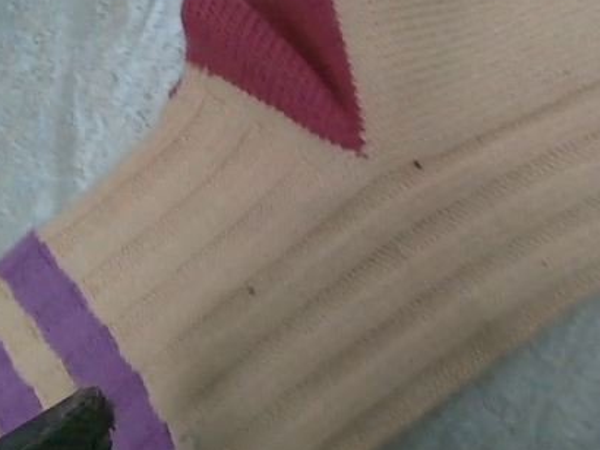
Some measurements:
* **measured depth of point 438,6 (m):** 0.108
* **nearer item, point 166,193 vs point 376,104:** point 376,104
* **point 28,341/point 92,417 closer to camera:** point 92,417
